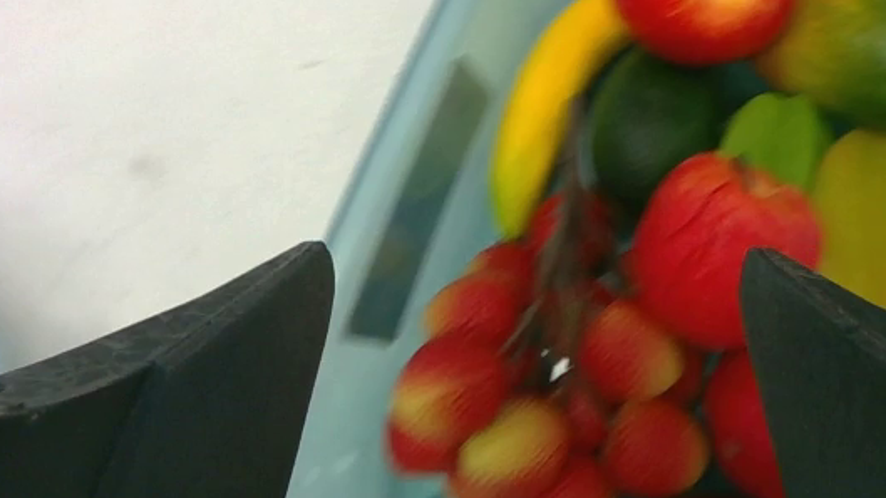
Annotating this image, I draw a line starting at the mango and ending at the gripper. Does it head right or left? left
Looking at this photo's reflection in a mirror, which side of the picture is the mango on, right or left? left
